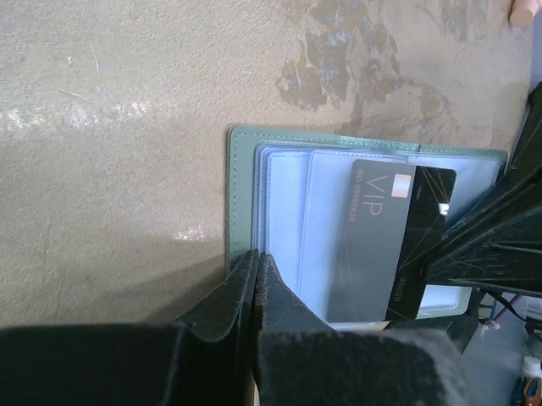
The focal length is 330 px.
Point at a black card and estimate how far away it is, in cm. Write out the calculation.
Location: (395, 211)
Opposite edges: (377, 321), (405, 164)
Span in the image = √((405 - 377)² + (321 - 164)²) = 159 px
True span ≈ 8.3 cm
Depth = focal length × true span / span in the image = 330 × 8.3 / 159 = 17.2 cm
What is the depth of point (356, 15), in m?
0.197
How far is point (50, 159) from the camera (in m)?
0.097
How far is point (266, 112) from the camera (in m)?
0.154
